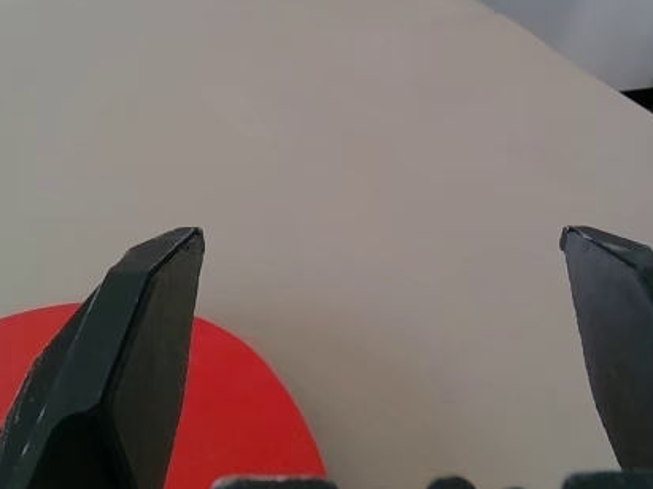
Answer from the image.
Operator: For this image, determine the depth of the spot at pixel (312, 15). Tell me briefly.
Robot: I'd say 0.511 m.
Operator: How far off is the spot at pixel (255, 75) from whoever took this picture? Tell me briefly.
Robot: I'd say 0.414 m.
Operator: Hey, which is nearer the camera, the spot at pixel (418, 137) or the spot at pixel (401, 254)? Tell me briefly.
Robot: Going with the spot at pixel (401, 254).
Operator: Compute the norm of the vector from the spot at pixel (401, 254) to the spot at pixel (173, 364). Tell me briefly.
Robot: The distance is about 0.180 m.
